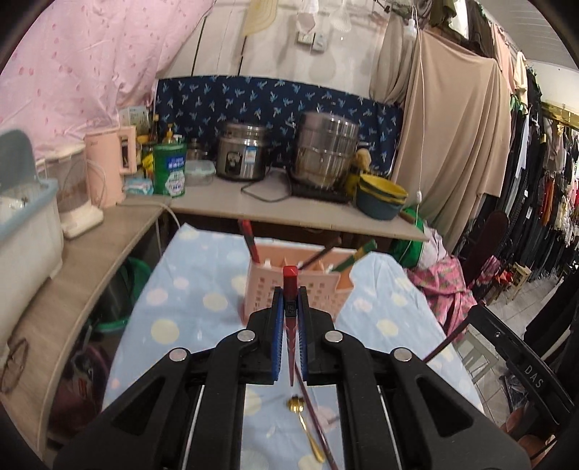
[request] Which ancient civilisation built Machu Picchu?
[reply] The Inca
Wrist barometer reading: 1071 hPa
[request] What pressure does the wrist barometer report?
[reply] The wrist barometer reports 1071 hPa.
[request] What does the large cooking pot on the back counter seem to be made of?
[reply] Shiny metal, likely stainless steel
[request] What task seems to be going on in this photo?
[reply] Handling utensils at a table
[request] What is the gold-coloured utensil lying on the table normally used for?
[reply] It is normally used for scooping, stirring or eating food.
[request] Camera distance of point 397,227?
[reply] roughly 89.8 cm
